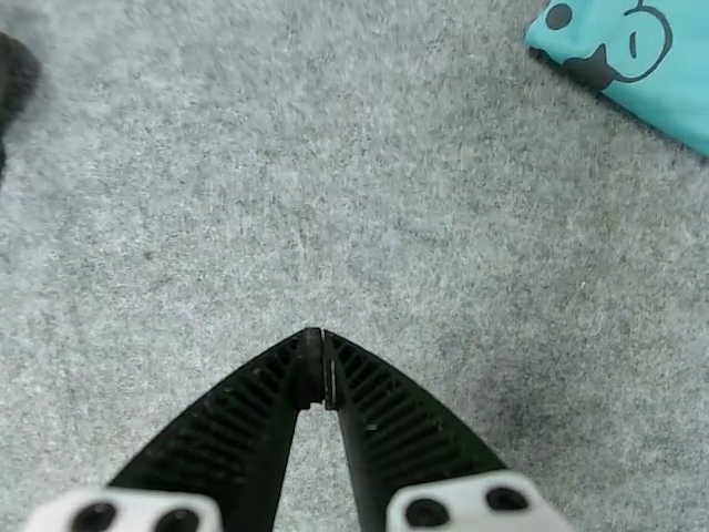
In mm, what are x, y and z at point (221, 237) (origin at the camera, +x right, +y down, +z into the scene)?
(-56, -11, 234)

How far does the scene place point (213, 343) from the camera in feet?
0.799

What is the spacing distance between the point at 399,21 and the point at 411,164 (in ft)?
0.199

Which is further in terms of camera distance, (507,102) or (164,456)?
(507,102)

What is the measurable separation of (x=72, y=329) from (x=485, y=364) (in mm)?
199

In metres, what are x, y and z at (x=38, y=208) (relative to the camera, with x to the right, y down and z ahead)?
(-0.137, -0.024, 0.230)

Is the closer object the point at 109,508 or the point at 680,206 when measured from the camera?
the point at 109,508

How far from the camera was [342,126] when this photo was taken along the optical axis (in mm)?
226

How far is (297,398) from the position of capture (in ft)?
0.391

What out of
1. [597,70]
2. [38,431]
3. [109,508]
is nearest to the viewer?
[109,508]

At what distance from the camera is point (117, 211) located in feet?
0.759

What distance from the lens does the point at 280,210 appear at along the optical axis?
0.762ft

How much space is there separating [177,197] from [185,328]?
0.062m

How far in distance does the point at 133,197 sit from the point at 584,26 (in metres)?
0.208

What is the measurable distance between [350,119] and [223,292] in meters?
0.099

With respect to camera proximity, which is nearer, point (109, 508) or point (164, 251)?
point (109, 508)

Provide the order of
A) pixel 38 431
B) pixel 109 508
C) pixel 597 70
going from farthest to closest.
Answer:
pixel 38 431 > pixel 597 70 > pixel 109 508

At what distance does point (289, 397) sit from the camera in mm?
112

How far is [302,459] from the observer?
25.6 centimetres

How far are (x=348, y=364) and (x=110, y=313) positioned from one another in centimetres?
16.5

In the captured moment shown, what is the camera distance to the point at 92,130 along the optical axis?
0.737ft

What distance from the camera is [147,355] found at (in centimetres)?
24.4

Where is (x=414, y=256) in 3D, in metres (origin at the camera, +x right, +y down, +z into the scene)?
(0.035, -0.002, 0.236)
